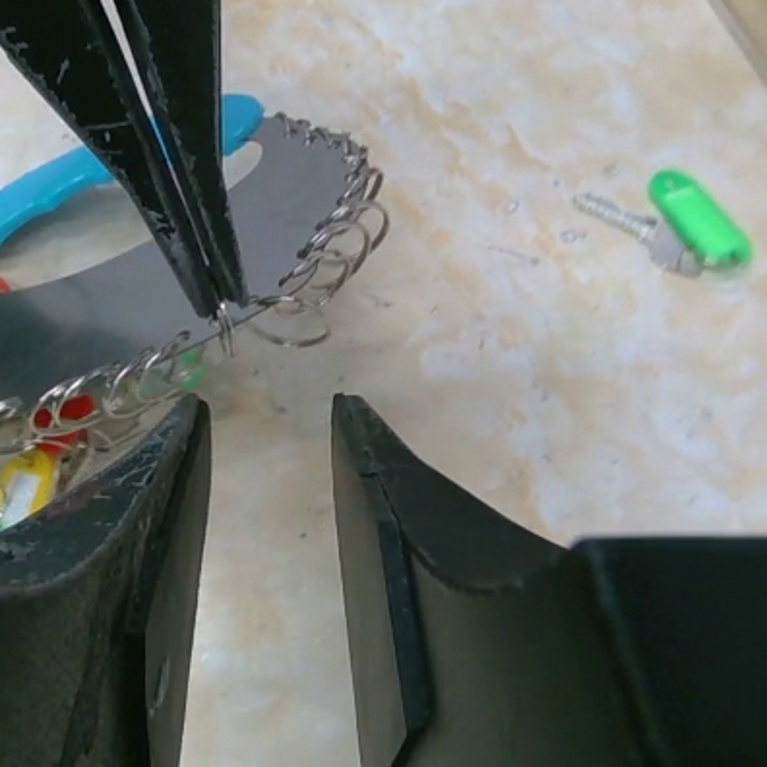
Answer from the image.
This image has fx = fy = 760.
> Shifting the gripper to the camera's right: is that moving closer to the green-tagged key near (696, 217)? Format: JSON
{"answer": "yes"}
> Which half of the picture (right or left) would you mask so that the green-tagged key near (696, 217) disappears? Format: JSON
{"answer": "right"}
